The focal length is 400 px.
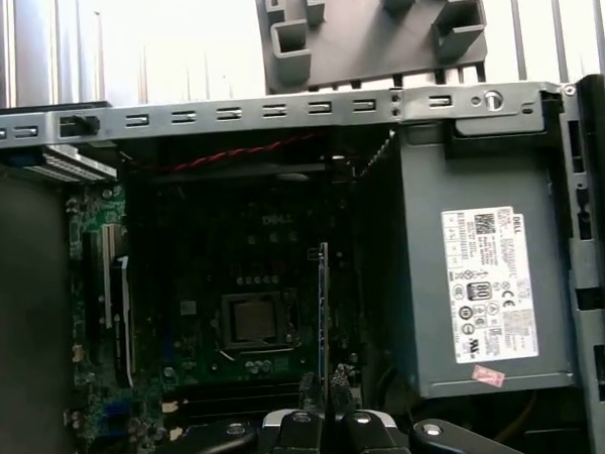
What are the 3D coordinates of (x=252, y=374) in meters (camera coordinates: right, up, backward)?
(-0.043, -0.126, -0.337)

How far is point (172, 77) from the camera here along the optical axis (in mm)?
366

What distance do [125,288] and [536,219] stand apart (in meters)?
0.26

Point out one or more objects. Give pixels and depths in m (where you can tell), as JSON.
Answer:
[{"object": "power supply", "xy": [482, 289], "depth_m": 0.206}, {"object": "ram", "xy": [324, 308]}]

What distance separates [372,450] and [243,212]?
26.8 centimetres

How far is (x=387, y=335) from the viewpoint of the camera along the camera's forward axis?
27.4 cm

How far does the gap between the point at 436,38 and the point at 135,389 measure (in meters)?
0.41

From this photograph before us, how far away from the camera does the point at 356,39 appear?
36.9 centimetres

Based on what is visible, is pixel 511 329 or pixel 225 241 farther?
pixel 225 241

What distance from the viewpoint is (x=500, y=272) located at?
0.677 feet

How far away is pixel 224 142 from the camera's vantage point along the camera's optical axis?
0.20 metres

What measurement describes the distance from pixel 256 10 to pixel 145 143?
0.758 feet

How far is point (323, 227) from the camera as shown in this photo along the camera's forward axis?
349mm

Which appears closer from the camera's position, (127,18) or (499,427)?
(499,427)

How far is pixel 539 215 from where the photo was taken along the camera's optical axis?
20.8cm

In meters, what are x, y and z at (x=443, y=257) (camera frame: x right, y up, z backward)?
(0.073, -0.016, -0.207)

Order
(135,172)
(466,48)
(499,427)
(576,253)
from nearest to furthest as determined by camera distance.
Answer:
(576,253)
(135,172)
(499,427)
(466,48)

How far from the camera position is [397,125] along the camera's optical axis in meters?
0.21
